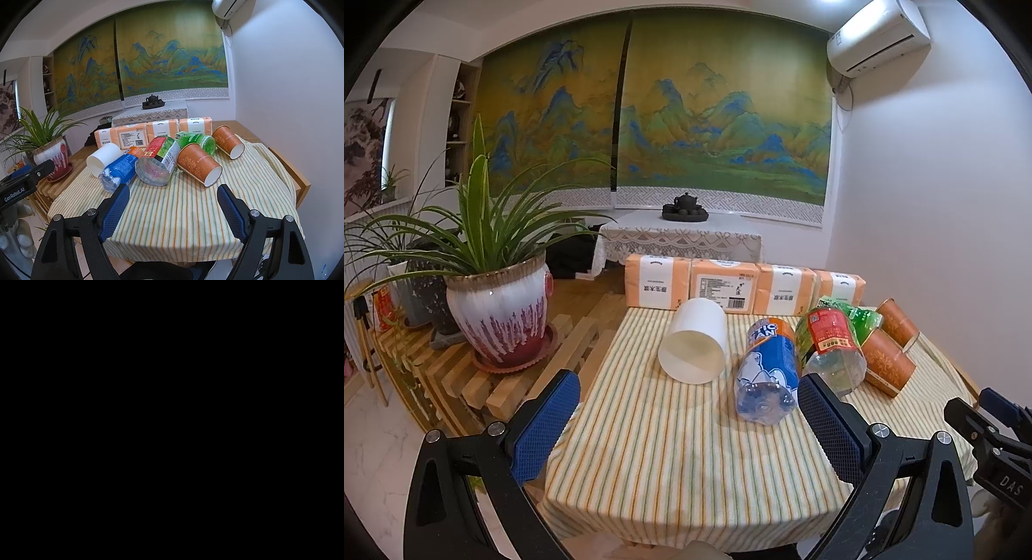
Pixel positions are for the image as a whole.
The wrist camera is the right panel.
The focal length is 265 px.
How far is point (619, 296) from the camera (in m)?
1.196
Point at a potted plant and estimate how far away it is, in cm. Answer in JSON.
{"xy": [499, 310], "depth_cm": 24.8}
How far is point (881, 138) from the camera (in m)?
1.018
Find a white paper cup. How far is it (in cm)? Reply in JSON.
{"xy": [694, 347], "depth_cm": 28.4}
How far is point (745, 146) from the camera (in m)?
1.547
